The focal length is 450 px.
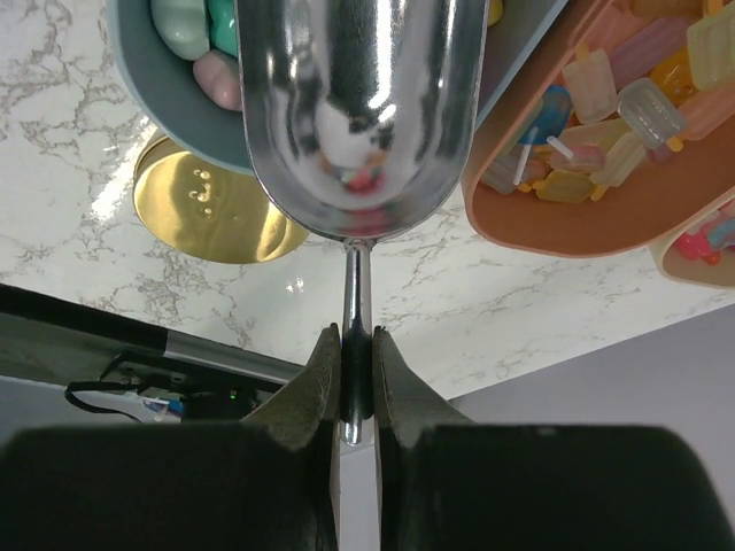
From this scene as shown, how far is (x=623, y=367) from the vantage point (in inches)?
17.78

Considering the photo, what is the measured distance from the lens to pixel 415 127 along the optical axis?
0.11 meters

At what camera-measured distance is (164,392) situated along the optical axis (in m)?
0.41

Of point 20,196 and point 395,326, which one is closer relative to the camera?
point 20,196

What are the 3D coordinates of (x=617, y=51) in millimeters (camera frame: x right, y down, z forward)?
(88, -79, 155)

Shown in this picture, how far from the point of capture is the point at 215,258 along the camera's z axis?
0.24 metres

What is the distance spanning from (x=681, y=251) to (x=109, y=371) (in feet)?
1.34

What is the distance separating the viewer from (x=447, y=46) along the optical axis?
101 mm

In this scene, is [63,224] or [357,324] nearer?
[357,324]

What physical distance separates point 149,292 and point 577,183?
0.26 m

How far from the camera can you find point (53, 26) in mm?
147

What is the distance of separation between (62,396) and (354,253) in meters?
0.43

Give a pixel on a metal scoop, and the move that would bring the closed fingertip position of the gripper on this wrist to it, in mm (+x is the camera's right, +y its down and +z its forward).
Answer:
[356,102], offset (0, -62, -43)

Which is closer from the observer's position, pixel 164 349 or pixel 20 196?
pixel 20 196

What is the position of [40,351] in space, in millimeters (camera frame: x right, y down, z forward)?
(-250, 58, 343)

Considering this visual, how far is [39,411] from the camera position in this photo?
45.7 cm

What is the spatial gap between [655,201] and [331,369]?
0.17 meters

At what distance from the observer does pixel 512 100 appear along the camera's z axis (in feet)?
0.46
